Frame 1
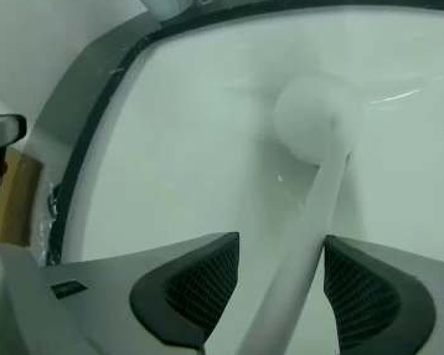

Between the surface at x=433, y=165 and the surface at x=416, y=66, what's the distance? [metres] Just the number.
0.127
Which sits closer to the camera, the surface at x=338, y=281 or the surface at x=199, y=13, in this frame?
surface at x=338, y=281
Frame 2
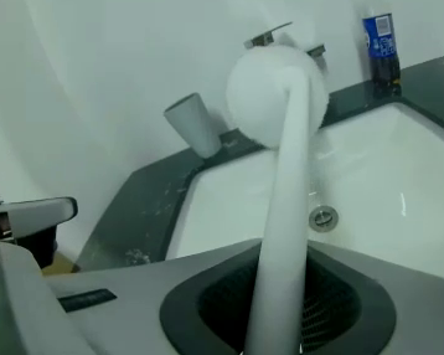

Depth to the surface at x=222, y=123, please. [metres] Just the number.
0.502
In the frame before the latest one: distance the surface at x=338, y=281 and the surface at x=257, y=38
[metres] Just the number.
0.231
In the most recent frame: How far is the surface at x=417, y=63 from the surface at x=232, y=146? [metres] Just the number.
0.562
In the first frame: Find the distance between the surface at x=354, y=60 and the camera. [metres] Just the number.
0.144
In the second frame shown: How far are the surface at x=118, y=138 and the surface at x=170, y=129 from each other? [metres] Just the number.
0.183
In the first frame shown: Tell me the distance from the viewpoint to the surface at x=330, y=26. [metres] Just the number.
0.130
